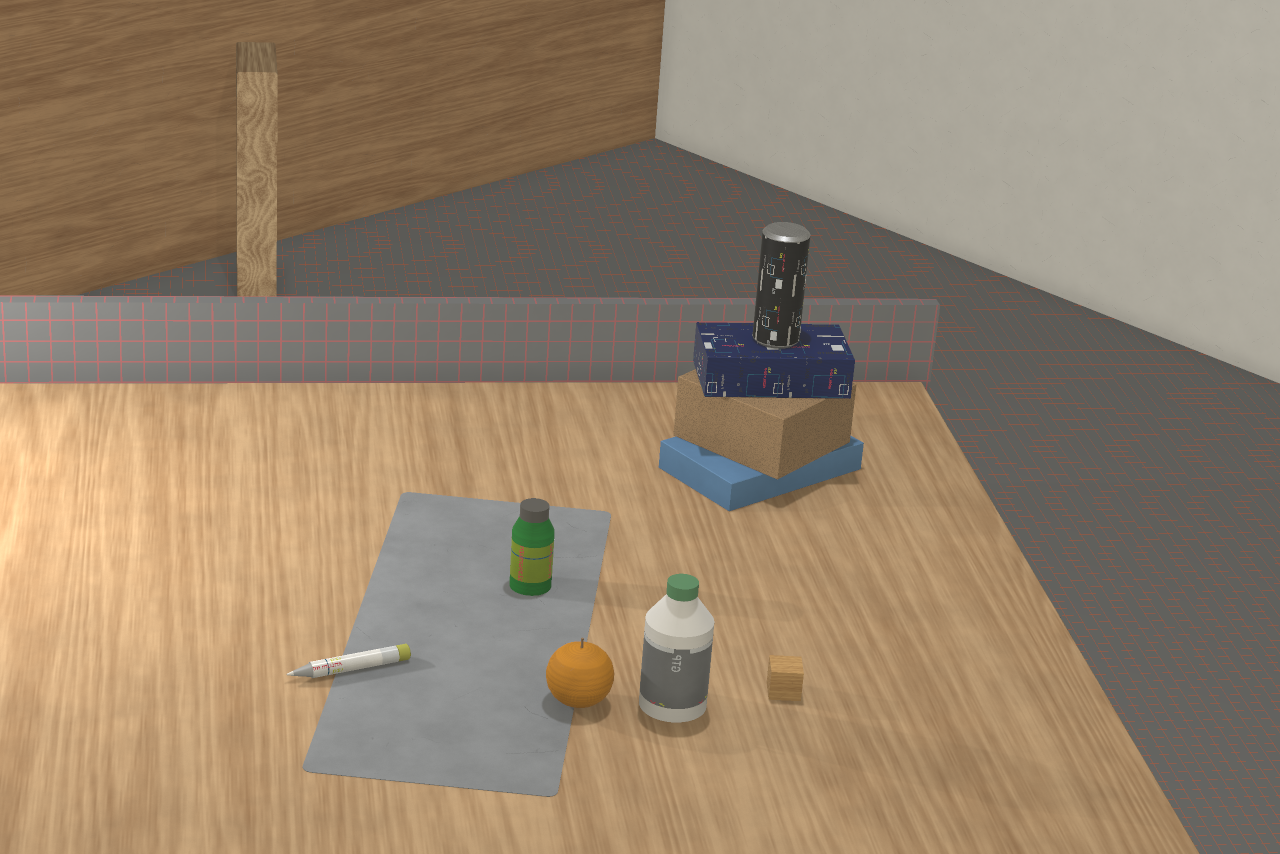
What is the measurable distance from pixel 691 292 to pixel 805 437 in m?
2.769

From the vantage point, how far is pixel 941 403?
5.094m

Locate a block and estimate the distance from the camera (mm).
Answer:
(785, 678), 2407 mm

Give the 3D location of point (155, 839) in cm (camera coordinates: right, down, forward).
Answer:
(-41.8, 35.5, 214.5)

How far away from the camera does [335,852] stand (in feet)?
7.041

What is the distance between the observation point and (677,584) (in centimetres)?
233.3

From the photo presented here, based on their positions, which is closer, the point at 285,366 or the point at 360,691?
the point at 360,691

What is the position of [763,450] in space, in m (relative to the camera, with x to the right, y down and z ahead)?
(0.137, 0.026, 2.766)

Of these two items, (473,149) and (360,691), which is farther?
(473,149)

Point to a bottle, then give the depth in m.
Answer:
(676, 653), 2.336 m

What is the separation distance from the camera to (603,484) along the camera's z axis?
2.804m

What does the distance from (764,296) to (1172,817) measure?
30.57 inches

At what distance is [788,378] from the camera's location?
277.2 centimetres

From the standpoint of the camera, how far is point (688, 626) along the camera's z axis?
7.647 ft

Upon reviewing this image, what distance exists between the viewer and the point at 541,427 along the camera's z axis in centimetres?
292.5

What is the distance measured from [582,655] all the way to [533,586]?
22.1 cm

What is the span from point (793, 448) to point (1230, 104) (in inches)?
108.19

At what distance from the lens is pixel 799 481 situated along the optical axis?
2821 mm

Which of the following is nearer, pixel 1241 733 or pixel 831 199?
pixel 1241 733
